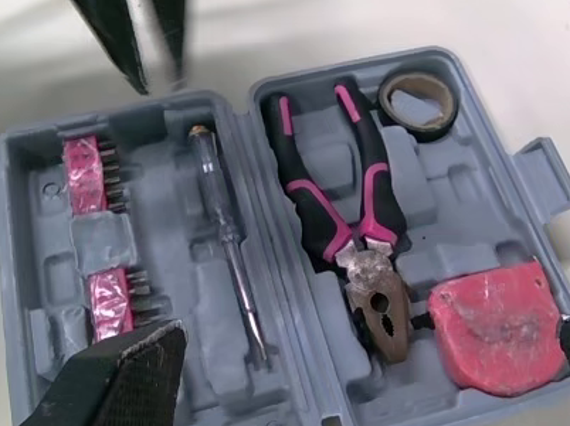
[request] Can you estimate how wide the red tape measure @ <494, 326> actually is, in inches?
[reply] 2.2in
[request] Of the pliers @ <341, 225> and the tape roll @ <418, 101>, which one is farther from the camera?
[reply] the tape roll
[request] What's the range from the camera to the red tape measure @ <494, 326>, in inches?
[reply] 9.6in
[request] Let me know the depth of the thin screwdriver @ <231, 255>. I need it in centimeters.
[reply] 26.0cm
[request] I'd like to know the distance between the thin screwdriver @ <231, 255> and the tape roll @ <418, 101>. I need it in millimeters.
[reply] 138mm
